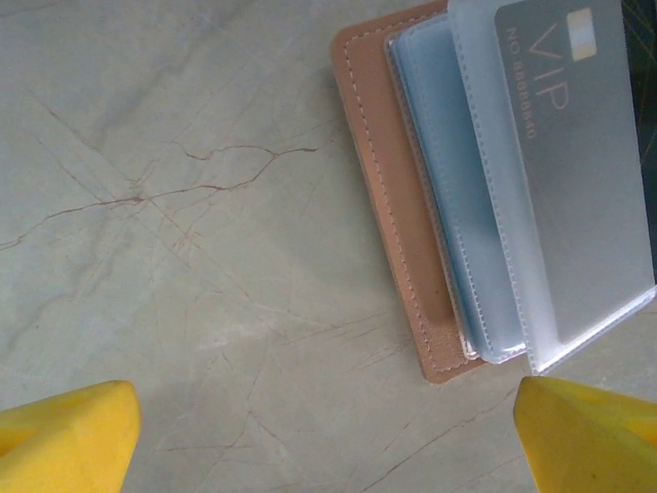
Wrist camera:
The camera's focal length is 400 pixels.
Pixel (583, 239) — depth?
Roughly 4.3 inches
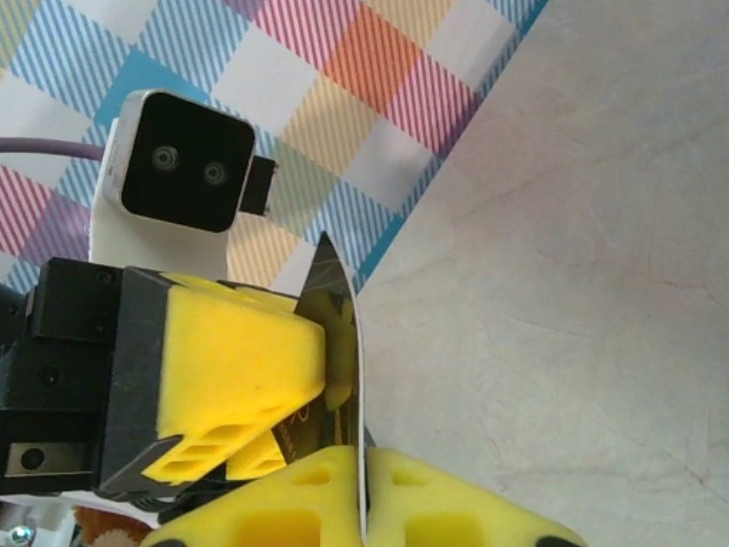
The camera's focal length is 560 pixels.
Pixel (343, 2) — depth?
Roughly 23.7 inches
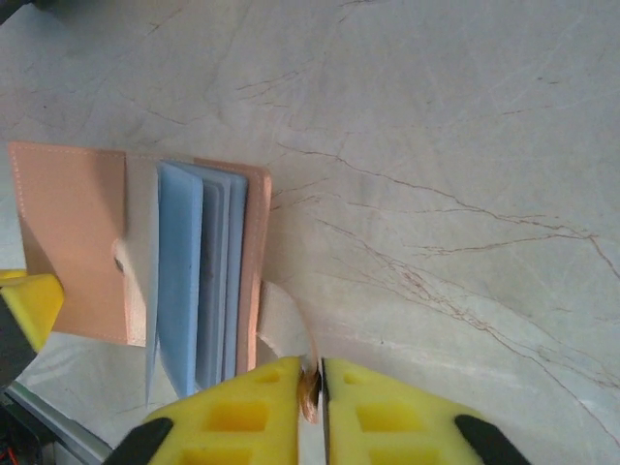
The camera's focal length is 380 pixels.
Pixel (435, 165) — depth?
Roughly 4.6 inches
